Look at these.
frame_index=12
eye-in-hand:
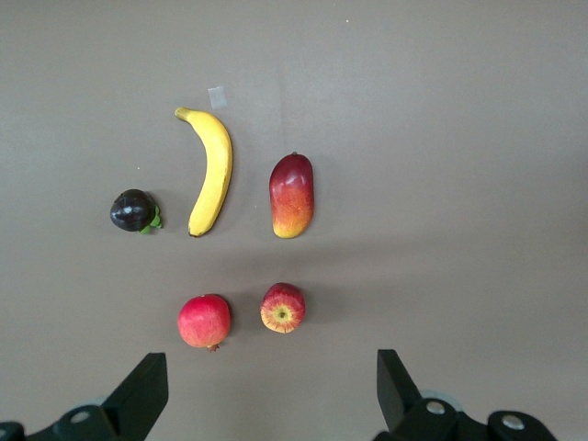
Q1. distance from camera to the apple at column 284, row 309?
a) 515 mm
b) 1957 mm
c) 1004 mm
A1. a

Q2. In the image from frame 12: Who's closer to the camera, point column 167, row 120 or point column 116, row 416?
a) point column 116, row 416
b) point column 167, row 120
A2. a

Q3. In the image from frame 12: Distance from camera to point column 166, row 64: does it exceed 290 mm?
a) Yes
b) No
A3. a

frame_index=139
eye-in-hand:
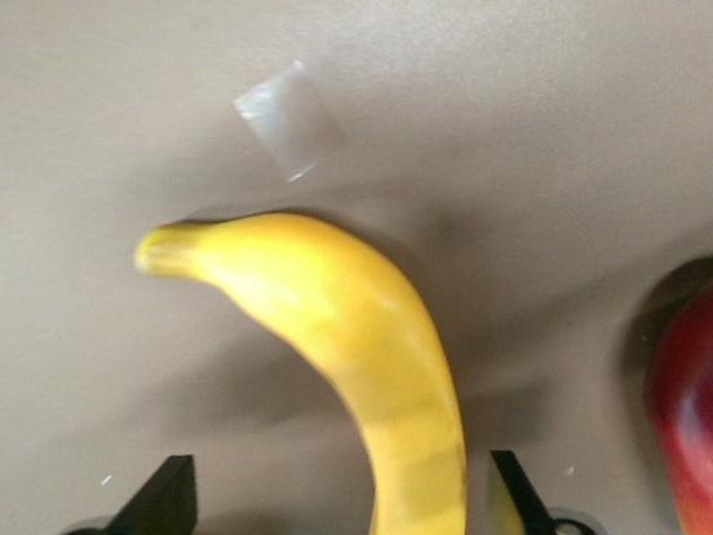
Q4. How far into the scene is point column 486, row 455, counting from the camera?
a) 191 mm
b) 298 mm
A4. a

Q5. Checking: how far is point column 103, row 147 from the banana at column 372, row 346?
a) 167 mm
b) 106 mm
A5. b

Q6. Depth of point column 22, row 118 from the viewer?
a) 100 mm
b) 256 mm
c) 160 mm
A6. c

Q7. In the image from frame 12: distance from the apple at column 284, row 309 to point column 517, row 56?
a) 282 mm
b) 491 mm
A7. b

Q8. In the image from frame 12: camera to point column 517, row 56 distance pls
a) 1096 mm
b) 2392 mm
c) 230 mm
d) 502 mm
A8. d

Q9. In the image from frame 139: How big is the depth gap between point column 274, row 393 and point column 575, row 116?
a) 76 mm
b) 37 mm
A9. b

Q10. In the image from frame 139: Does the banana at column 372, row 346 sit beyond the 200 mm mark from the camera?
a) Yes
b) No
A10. b

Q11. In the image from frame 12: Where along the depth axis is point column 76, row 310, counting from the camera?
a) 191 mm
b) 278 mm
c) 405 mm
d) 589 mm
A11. d

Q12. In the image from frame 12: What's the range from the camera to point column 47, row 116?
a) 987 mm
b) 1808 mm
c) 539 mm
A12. c

